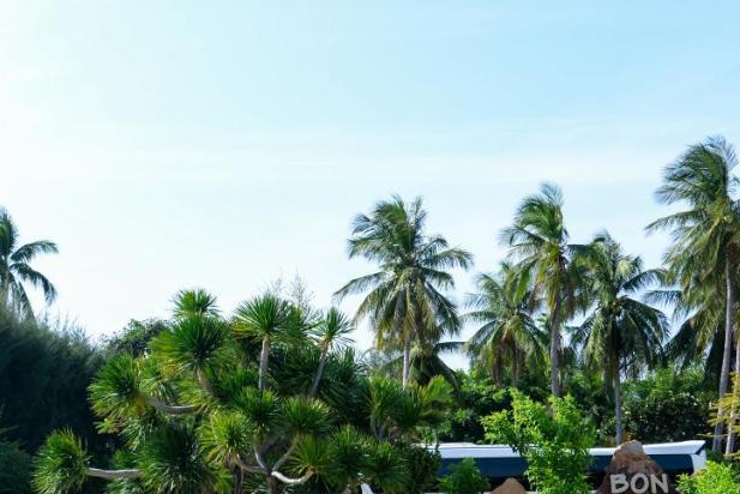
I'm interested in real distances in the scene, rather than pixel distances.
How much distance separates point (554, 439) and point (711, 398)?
28.9 metres

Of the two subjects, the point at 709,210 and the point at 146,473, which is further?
the point at 709,210

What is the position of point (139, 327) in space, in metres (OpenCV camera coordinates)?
(-11.90, 4.18, 61.21)

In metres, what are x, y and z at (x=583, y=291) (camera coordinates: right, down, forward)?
(8.73, 1.87, 49.77)

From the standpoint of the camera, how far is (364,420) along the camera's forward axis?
19011mm

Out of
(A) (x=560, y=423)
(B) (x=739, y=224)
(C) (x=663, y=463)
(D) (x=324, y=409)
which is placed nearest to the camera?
(D) (x=324, y=409)

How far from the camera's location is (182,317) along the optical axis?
56.9 feet

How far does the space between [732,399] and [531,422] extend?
430cm

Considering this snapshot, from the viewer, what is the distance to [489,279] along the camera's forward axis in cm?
5897

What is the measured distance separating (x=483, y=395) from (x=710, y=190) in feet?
47.2

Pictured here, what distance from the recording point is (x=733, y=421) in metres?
25.9

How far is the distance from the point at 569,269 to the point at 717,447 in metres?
8.94

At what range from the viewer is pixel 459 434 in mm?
54086

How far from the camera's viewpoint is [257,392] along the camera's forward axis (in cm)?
1661

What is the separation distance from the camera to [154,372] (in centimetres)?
1788

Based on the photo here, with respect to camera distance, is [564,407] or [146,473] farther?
[564,407]

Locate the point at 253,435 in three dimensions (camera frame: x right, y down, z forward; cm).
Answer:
(-161, 262, 1644)

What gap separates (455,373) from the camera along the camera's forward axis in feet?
182

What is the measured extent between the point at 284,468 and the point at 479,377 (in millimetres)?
41628

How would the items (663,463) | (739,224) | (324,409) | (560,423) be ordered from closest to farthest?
(324,409), (560,423), (663,463), (739,224)

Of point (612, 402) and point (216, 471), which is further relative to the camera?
point (612, 402)

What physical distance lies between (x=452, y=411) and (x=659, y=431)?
34743 mm

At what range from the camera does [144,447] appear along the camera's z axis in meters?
17.3
